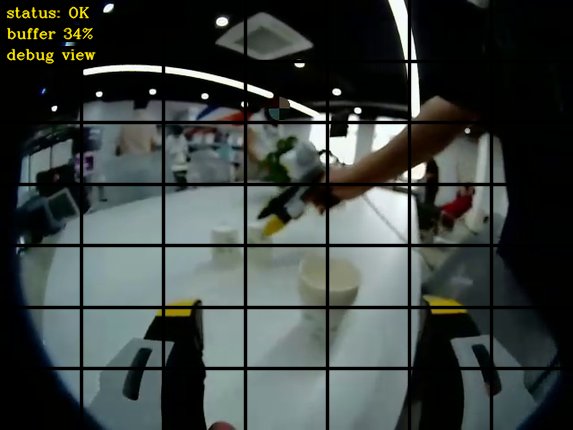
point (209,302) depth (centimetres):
26.3
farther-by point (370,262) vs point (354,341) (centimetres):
22.0
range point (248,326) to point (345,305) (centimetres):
14.7
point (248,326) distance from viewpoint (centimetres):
23.4
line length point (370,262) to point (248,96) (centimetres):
604.5
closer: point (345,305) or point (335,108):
point (345,305)
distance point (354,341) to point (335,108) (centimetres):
593.6
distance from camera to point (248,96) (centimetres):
470.4
